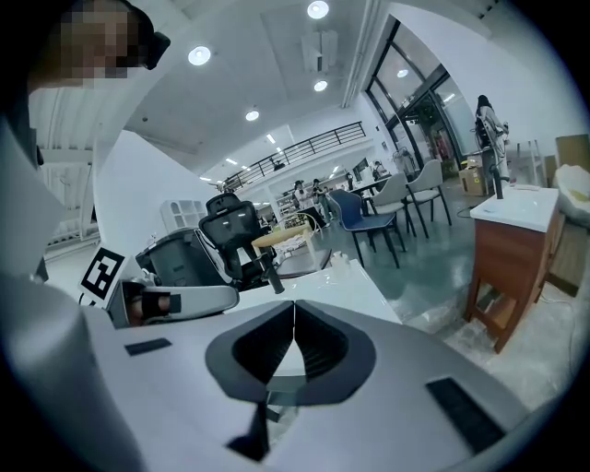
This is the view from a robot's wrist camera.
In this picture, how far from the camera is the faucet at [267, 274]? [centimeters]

55.2 cm

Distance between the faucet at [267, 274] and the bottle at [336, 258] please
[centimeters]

28.1 cm

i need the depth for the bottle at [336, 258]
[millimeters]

485 mm

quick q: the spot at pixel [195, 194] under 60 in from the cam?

no

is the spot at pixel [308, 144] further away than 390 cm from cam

yes

